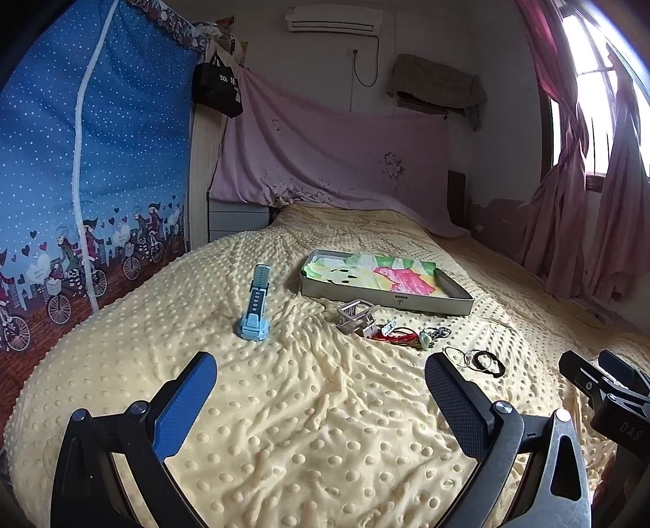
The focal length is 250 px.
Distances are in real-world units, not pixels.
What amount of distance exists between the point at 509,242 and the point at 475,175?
719 millimetres

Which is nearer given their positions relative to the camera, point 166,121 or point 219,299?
point 219,299

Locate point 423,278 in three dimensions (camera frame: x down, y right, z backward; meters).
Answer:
(-0.014, 0.273, -0.626)

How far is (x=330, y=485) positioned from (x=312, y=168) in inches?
66.97

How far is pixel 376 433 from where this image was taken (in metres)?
0.194

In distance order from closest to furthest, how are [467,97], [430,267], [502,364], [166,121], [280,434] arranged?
[280,434]
[502,364]
[430,267]
[166,121]
[467,97]

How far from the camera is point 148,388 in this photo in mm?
190

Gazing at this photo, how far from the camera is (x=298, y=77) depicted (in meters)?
1.488

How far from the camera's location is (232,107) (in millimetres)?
1132

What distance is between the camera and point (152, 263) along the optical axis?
2.917ft

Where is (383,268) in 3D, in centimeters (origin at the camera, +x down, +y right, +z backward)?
(-3.8, 16.4, -64.4)

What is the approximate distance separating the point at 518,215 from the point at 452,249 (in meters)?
0.511

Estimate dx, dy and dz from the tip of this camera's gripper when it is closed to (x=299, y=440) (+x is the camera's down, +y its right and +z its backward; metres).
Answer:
(0.103, -0.019, -0.058)

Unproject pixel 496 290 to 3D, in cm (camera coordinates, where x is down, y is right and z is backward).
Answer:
(2.7, 64.4, -75.8)

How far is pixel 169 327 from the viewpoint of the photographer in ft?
0.932

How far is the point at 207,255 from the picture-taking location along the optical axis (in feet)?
1.843

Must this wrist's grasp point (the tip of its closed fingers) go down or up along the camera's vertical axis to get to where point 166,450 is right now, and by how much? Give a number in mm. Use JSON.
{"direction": "down", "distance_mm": 19}

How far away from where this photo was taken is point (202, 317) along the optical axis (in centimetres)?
32.8

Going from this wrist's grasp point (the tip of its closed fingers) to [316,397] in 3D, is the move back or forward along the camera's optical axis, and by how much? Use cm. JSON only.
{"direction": "forward", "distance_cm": 11.0}

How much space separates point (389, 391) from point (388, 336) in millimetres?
107

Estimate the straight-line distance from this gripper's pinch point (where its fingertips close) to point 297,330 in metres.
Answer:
0.213

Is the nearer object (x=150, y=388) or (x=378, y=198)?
(x=150, y=388)

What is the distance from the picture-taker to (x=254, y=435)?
0.187 metres

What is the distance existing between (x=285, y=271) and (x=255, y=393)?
0.339 metres

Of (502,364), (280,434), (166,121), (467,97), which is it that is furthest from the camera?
(467,97)

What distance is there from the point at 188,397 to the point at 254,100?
2.026 metres

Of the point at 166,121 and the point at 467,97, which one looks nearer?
the point at 166,121
